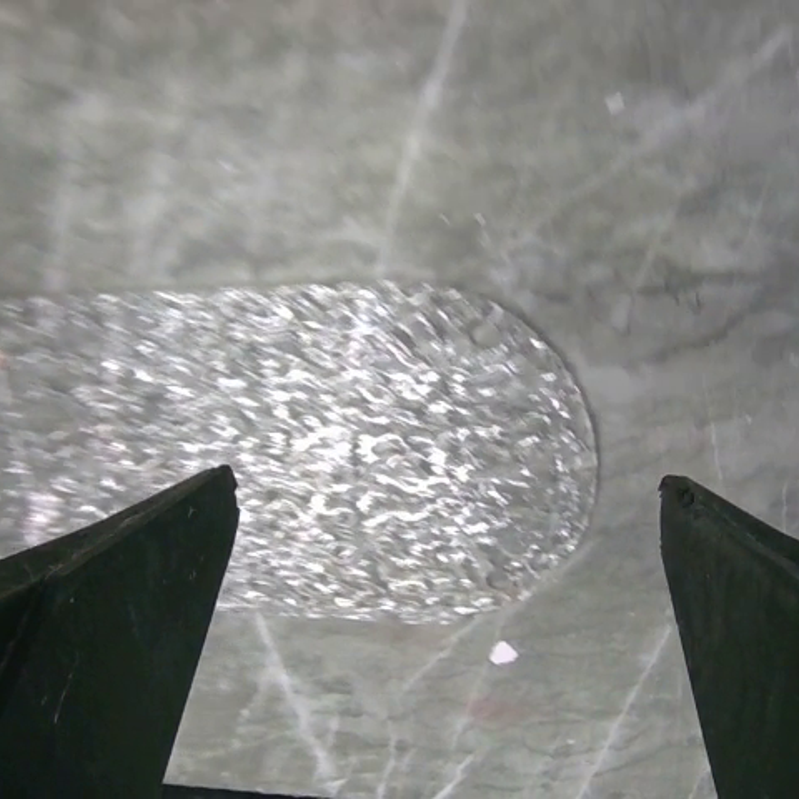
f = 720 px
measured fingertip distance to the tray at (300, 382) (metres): 0.102
